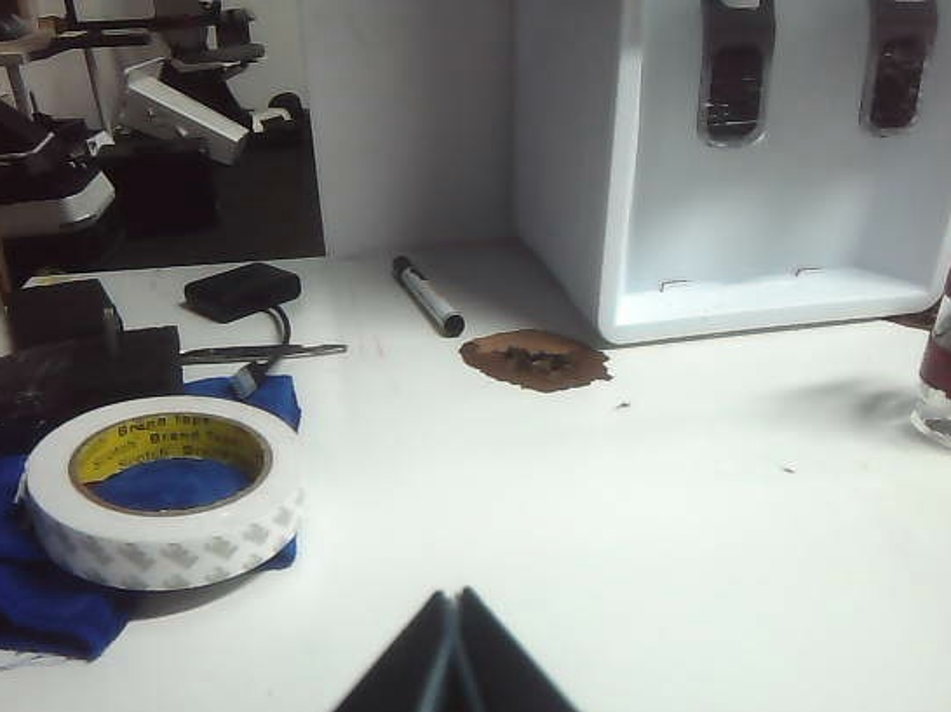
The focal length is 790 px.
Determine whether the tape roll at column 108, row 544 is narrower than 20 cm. yes
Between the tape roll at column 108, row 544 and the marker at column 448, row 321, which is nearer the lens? tape roll
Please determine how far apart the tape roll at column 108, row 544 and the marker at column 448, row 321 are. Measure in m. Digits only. 0.313
